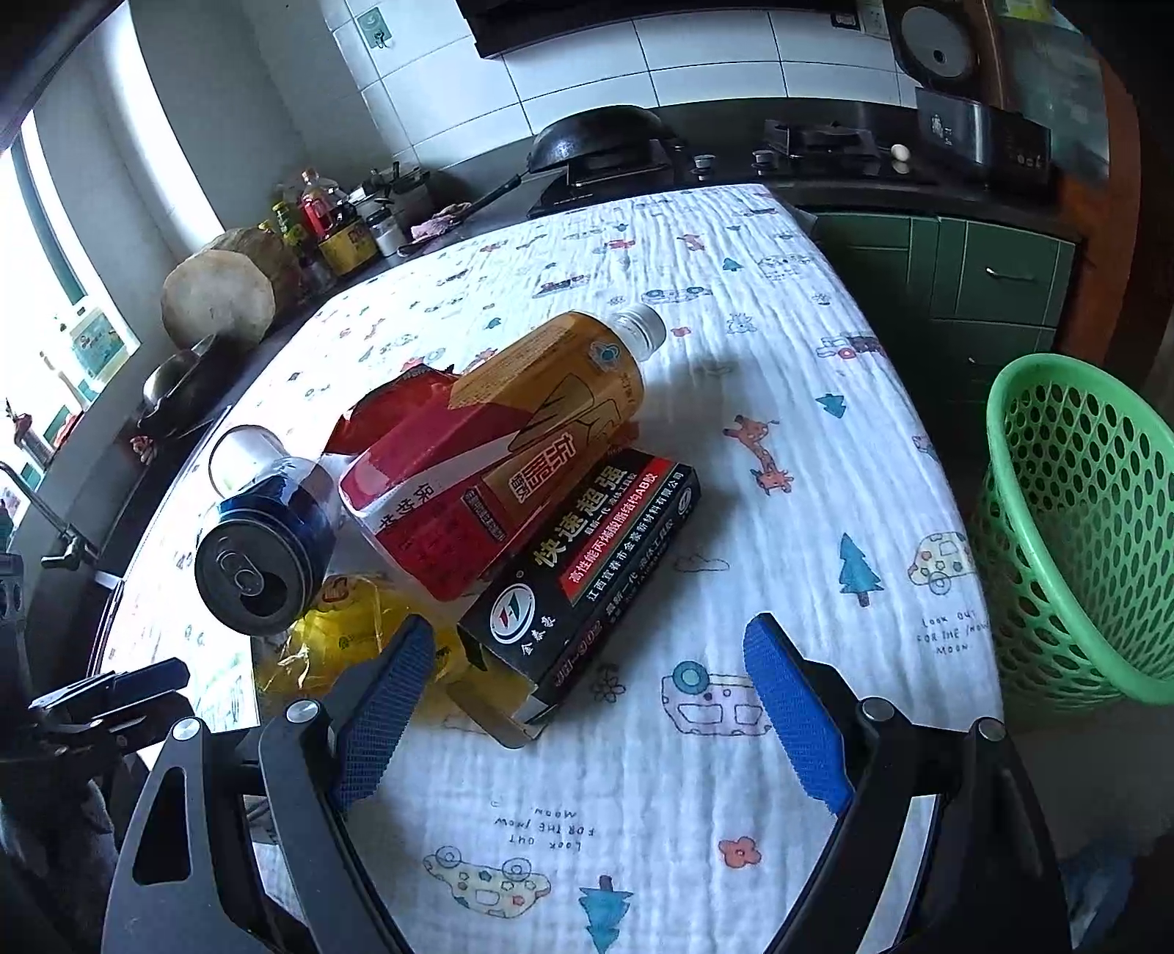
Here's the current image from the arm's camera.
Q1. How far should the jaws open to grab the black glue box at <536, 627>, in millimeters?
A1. 47 mm

